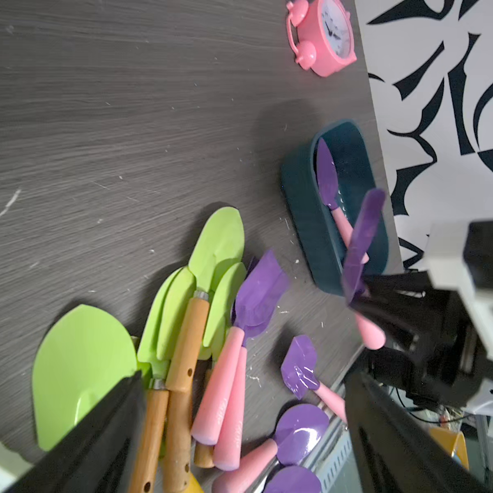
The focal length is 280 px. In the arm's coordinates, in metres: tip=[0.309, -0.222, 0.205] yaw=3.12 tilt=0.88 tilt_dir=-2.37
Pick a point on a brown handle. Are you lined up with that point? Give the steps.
Brown handle: at (190, 336)
Going straight down, the gripper lands at: (105, 324)
Offset right in the picture ≈ 0.070 m
Offset up in the picture ≈ -0.016 m
Picture right, in the arm's axes = (cos(yaw), sin(yaw)) = (cos(3.12), sin(3.12)) = (-1.000, 0.022)
Picture up, in the arm's axes = (-sin(yaw), cos(yaw)) = (-0.022, -1.000)
Move = offset right × picture right + offset up × picture up = 0.070 × (-1.000, 0.022) + (-0.016) × (-0.022, -1.000) = (-0.070, 0.018) m
New position = tip + move = (0.309, -0.222) + (-0.070, 0.018) = (0.239, -0.204) m
Length of the move = √((-0.070)² + 0.018²) = 0.072 m
Lined up (within 0.02 m)? 0.072 ≥ 0.02, so no
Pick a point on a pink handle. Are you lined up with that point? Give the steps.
Pink handle: at (206, 427)
Going straight down, the gripper lands at: (105, 324)
Offset right in the picture ≈ 0.079 m
Offset up in the picture ≈ -0.086 m
Picture right, in the arm's axes = (cos(yaw), sin(yaw)) = (cos(3.12), sin(3.12)) = (-1.000, 0.022)
Picture up, in the arm's axes = (-sin(yaw), cos(yaw)) = (-0.022, -1.000)
Move = offset right × picture right + offset up × picture up = 0.079 × (-1.000, 0.022) + (-0.086) × (-0.022, -1.000) = (-0.077, 0.088) m
New position = tip + move = (0.309, -0.222) + (-0.077, 0.088) = (0.232, -0.134) m
Length of the move = √((-0.077)² + 0.088²) = 0.117 m
Lined up (within 0.02 m)? 0.117 ≥ 0.02, so no
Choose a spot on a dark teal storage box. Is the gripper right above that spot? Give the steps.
Dark teal storage box: at (316, 228)
Going straight down, the gripper lands at: (105, 324)
Offset right in the picture ≈ 0.251 m
Offset up in the picture ≈ 0.092 m
Picture right, in the arm's axes = (cos(yaw), sin(yaw)) = (cos(3.12), sin(3.12)) = (-1.000, 0.022)
Picture up, in the arm's axes = (-sin(yaw), cos(yaw)) = (-0.022, -1.000)
Move = offset right × picture right + offset up × picture up = 0.251 × (-1.000, 0.022) + 0.092 × (-0.022, -1.000) = (-0.253, -0.086) m
New position = tip + move = (0.309, -0.222) + (-0.253, -0.086) = (0.056, -0.308) m
Length of the move = √((-0.253)² + (-0.086)²) = 0.267 m
Lined up (within 0.02 m)? 0.267 ≥ 0.02, so no
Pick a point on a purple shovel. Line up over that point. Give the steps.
Purple shovel: at (300, 360)
Going straight down, the gripper lands at: (105, 324)
Offset right in the picture ≈ 0.250 m
Offset up in the picture ≈ -0.074 m
Picture right, in the arm's axes = (cos(yaw), sin(yaw)) = (cos(3.12), sin(3.12)) = (-1.000, 0.022)
Picture up, in the arm's axes = (-sin(yaw), cos(yaw)) = (-0.022, -1.000)
Move = offset right × picture right + offset up × picture up = 0.250 × (-1.000, 0.022) + (-0.074) × (-0.022, -1.000) = (-0.248, 0.080) m
New position = tip + move = (0.309, -0.222) + (-0.248, 0.080) = (0.061, -0.142) m
Length of the move = √((-0.248)² + 0.080²) = 0.261 m
Lined up already (within 0.02 m)? 0.261 ≥ 0.02, so no
